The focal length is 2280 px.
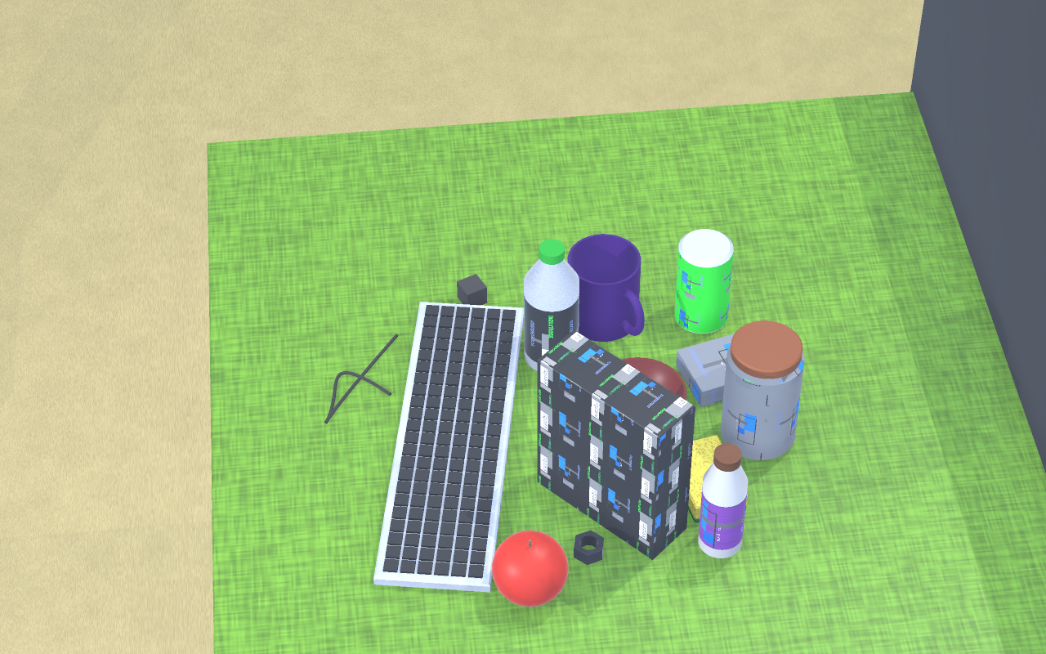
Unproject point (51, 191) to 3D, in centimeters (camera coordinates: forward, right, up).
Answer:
(424.9, -87.6, 25.2)

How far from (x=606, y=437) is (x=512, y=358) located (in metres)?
0.31

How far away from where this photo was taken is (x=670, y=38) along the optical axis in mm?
4557

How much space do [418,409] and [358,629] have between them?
0.31 meters

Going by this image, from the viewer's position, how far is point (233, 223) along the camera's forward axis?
294.8cm

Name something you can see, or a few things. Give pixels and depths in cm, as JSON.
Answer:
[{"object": "jar", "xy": [762, 389], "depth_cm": 256.9}]

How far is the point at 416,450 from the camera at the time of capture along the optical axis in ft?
8.71

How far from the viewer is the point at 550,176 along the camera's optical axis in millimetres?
3009

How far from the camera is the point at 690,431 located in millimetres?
2466

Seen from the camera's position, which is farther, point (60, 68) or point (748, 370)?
point (60, 68)

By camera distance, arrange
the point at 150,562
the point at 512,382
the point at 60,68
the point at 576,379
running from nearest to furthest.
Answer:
1. the point at 576,379
2. the point at 512,382
3. the point at 150,562
4. the point at 60,68

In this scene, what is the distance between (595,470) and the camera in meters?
2.54

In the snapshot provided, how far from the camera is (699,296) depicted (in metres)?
2.76

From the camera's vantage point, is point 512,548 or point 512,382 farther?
point 512,382

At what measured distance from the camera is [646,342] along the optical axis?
2.80 m

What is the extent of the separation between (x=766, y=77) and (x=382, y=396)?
1.94m

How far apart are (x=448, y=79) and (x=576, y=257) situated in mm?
1738

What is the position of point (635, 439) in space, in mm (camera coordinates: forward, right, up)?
(2446, 120, -120)
